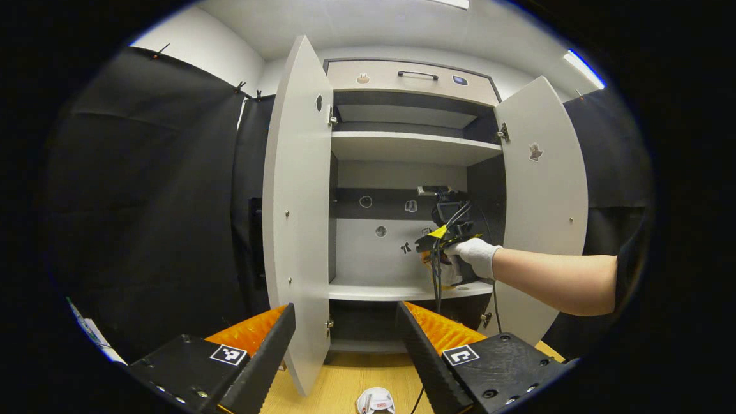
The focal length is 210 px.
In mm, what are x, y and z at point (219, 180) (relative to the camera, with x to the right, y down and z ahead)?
(-698, -153, 773)

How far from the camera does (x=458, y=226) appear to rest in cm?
37.1

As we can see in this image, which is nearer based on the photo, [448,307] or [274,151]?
[274,151]

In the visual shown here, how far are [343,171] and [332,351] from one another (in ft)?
2.196

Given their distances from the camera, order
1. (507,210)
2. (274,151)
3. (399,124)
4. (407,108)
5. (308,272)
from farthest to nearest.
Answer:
(399,124) > (407,108) > (507,210) > (308,272) > (274,151)

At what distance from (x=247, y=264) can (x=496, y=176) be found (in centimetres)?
114.5

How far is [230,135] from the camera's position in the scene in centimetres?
81.6

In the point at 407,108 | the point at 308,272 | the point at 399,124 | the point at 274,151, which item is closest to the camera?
the point at 274,151

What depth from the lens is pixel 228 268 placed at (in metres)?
0.777

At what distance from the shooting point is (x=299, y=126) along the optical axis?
25.6 centimetres

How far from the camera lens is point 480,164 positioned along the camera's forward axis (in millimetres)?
624

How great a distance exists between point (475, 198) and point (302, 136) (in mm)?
616

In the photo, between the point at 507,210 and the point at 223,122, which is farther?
the point at 223,122

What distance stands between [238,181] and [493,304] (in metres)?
1.209

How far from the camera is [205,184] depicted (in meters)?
0.700

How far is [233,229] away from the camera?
2.865ft

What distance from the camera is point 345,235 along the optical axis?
28.78 inches

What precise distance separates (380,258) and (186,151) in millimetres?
980

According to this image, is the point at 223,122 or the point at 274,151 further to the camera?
the point at 223,122

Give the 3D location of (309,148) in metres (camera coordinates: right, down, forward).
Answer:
(-0.093, -0.110, 0.311)

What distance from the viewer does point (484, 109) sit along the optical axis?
1.679ft

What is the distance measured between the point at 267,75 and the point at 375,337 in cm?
186.8

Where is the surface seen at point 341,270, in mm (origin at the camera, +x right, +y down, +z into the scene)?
(-99, 273, 729)
